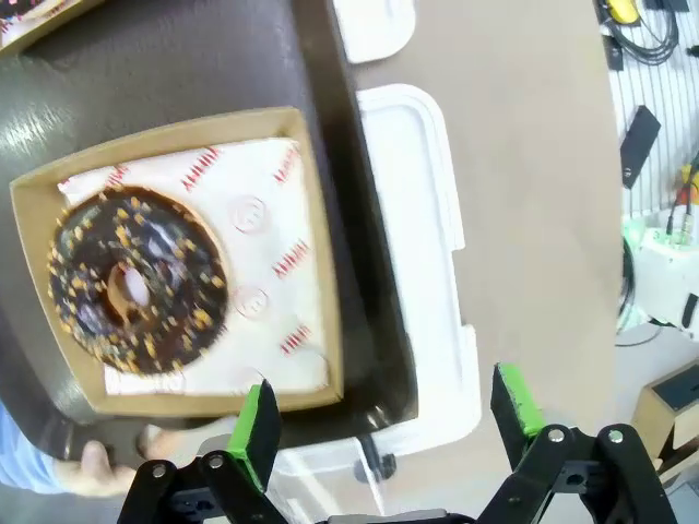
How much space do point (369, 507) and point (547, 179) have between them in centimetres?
55.3

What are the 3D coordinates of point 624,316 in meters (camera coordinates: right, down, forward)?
(0.533, 0.094, 0.634)

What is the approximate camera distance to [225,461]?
0.320 ft

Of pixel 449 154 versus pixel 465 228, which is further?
pixel 465 228

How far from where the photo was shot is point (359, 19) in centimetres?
33.5

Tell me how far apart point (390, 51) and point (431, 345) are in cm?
33.0

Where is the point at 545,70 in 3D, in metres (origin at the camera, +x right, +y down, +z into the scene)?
(0.224, -0.224, 0.373)

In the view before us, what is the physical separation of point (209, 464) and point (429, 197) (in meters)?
0.357

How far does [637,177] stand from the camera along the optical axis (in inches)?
21.97

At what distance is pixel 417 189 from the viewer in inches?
15.84

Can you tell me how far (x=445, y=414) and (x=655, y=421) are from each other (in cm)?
205.0

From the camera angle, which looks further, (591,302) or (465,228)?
(591,302)

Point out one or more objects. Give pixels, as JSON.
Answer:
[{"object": "chocolate donut", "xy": [137, 278]}]

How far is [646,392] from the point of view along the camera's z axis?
1710 mm

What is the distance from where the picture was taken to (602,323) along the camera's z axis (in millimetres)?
496

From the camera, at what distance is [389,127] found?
1.237 ft

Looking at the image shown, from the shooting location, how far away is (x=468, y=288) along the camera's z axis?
455mm

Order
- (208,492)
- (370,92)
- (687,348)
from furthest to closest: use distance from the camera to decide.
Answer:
(687,348), (370,92), (208,492)
